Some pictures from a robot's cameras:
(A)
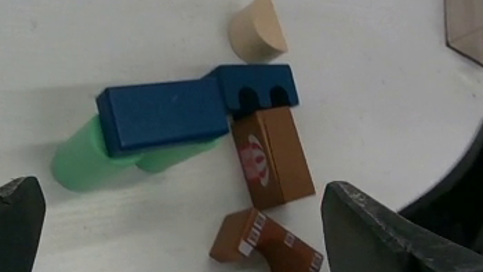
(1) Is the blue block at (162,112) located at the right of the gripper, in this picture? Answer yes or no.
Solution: No.
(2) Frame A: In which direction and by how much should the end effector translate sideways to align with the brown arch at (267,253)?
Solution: Right: 1.9 inches.
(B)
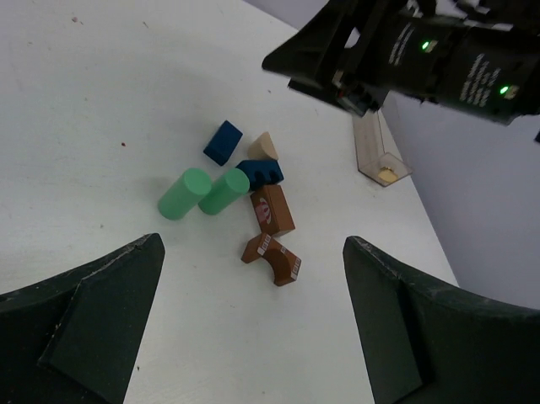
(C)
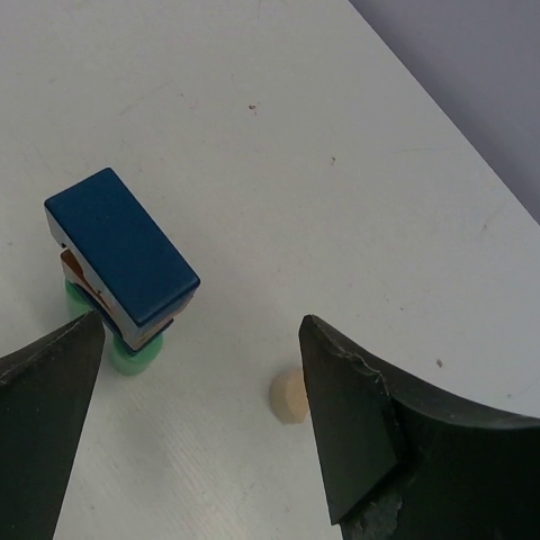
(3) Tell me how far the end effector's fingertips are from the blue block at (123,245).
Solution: 1.7 inches.
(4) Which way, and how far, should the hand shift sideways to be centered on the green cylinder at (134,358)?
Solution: Left: 1.7 inches.
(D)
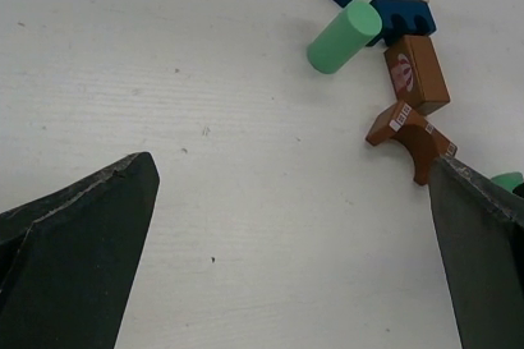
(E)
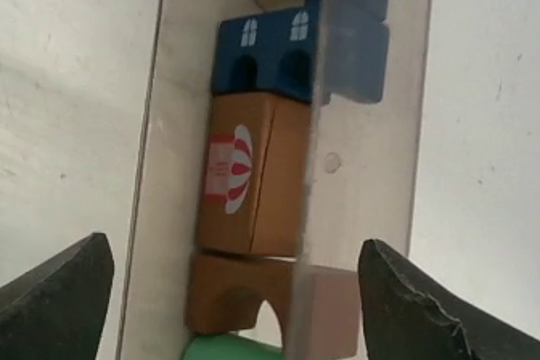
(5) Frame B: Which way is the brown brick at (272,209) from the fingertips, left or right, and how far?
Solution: Right: 0.6 inches.
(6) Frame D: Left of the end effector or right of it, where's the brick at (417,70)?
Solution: Right.
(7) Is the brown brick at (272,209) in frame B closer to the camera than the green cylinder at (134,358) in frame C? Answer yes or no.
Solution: No.
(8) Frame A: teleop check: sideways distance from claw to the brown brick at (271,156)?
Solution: Right: 1.9 inches.
